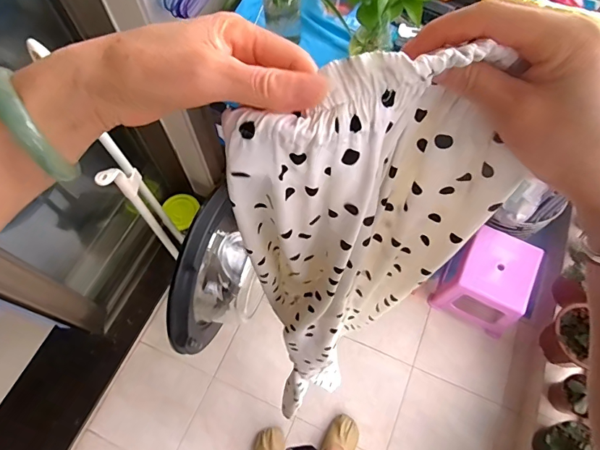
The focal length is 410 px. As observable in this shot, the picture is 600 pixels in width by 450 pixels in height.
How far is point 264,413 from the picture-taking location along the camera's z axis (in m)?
1.286

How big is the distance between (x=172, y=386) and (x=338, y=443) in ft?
1.847

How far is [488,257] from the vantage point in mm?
1274

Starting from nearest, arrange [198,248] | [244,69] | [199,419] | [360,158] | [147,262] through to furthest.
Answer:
[244,69], [360,158], [198,248], [199,419], [147,262]

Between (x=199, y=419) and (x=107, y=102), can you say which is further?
(x=199, y=419)

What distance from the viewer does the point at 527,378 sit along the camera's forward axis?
128.4cm

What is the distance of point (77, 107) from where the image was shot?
0.698 feet

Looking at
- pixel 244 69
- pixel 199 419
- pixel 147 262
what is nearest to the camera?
pixel 244 69

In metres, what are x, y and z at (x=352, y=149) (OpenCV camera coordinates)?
(0.030, -0.044, 0.237)

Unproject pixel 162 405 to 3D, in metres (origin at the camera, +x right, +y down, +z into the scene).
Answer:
(-0.445, 0.584, 1.318)

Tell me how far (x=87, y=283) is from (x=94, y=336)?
0.256 m

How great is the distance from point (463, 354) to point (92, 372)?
4.028ft

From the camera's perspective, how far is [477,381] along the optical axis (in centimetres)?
131.4

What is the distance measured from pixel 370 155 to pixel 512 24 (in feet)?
0.309

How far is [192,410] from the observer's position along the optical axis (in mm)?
1307

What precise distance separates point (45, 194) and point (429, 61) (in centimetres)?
147.5

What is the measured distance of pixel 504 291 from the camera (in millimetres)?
1254

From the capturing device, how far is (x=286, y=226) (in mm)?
323

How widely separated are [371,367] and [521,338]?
1.662ft

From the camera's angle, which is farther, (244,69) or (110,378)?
(110,378)

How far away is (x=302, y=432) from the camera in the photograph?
1.268 metres

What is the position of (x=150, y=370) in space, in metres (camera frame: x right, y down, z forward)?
(-0.501, 0.488, 1.363)

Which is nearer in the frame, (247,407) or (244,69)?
(244,69)
